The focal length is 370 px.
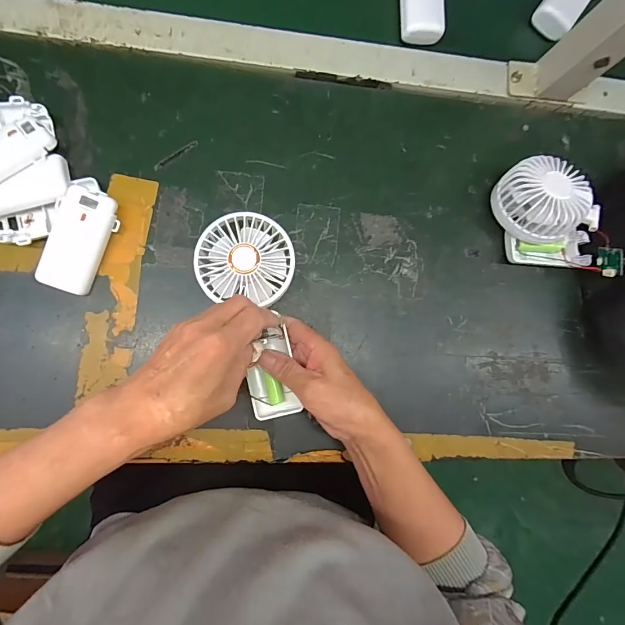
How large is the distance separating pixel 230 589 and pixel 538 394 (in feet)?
1.17

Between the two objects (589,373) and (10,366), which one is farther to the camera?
(589,373)

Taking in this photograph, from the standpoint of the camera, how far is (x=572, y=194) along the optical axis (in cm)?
38.1

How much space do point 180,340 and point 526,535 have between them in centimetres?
132.4

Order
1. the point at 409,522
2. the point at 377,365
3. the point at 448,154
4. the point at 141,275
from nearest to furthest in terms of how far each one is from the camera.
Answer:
the point at 409,522 → the point at 141,275 → the point at 377,365 → the point at 448,154

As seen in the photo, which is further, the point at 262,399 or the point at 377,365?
the point at 377,365

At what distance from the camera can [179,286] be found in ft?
1.15

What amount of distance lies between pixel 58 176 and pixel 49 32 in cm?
15.2

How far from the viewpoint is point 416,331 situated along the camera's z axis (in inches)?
15.39

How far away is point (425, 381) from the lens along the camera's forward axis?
1.268 ft

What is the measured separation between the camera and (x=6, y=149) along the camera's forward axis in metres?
0.31

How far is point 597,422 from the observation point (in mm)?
421

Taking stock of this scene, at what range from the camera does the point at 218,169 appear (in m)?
0.37

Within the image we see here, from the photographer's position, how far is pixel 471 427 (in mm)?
389

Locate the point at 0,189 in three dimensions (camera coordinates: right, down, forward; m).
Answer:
(-0.272, -0.107, 0.306)

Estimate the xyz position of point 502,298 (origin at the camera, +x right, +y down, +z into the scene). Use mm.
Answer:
(206, -14, 413)

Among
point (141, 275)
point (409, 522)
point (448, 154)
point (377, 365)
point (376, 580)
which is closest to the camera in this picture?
point (376, 580)

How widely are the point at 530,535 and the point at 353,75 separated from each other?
1.33 m

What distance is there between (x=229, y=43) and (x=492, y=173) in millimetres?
313

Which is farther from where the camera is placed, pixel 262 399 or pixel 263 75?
pixel 263 75

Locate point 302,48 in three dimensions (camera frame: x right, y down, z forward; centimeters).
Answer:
(-1.2, -27.3, 38.3)

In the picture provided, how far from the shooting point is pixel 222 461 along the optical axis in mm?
341

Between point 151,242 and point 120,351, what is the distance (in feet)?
0.36
